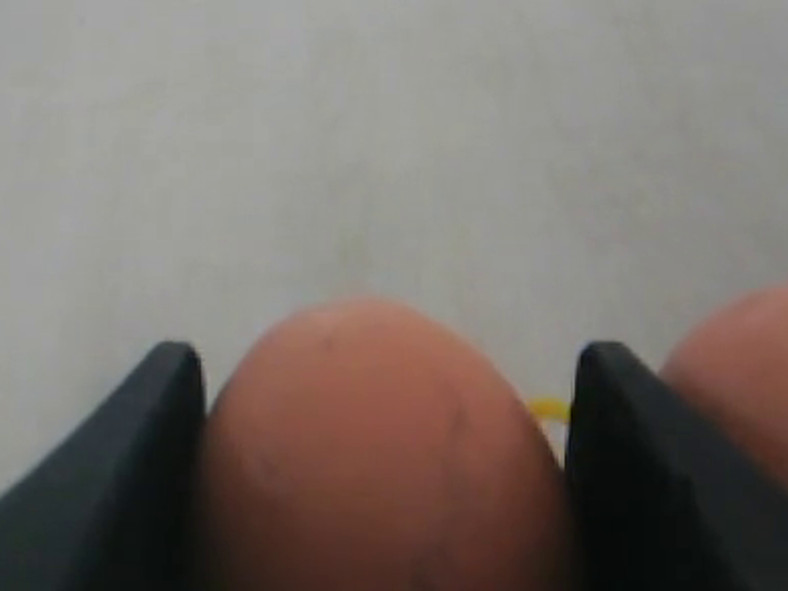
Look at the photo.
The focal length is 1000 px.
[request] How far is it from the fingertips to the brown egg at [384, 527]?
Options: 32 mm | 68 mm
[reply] 32 mm
